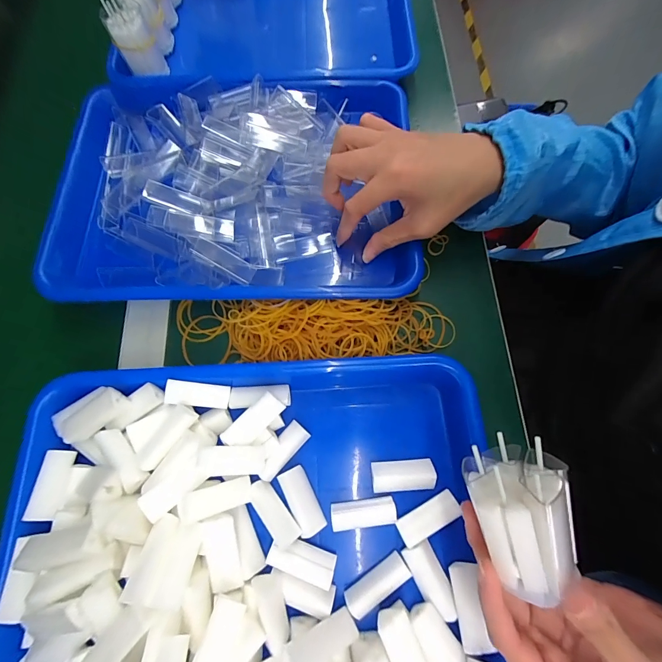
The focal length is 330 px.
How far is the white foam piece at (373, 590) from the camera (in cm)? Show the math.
Edges: (348, 609), (404, 562)
Actual size ≈ 5.0 cm
Size in the image = √((404 - 348)² + (609 - 562)²) = 73 px
Depth = focal length × actual size / size in the image = 330 × 5.0 / 73 = 22.6 cm
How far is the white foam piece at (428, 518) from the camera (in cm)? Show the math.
Edges: (400, 536), (456, 500)
Actual size ≈ 4.7 cm
Size in the image = √((456 - 400)² + (536 - 500)²) = 67 px
Depth = focal length × actual size / size in the image = 330 × 4.7 / 67 = 23.1 cm
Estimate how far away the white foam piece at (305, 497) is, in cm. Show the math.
Edges: (288, 470), (315, 534)
Actual size ≈ 5.1 cm
Size in the image = √((315 - 288)² + (534 - 470)²) = 69 px
Depth = focal length × actual size / size in the image = 330 × 5.1 / 69 = 24.4 cm
